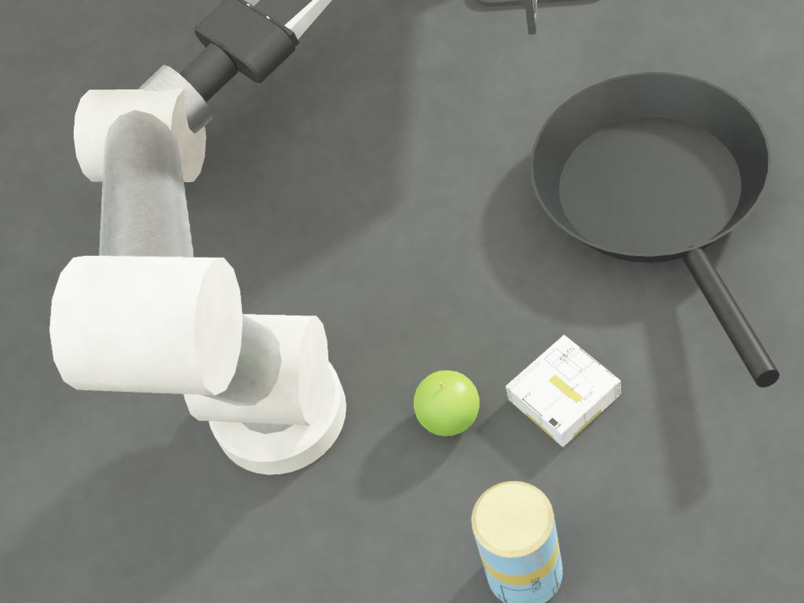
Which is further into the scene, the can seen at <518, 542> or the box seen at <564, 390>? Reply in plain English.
Of the can seen at <518, 542> and the box seen at <564, 390>, the more distant from the viewpoint is the box.
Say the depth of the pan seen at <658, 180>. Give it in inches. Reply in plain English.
In camera coordinates, the pan seen at <658, 180> has a depth of 52.5 inches.
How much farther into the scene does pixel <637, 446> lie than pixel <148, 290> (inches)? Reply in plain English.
Taking pixel <148, 290> as the reference, pixel <637, 446> is farther away by 11.0 inches.
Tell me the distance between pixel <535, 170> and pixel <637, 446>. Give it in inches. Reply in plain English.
The actual distance between pixel <535, 170> and pixel <637, 446> is close to 12.4 inches.
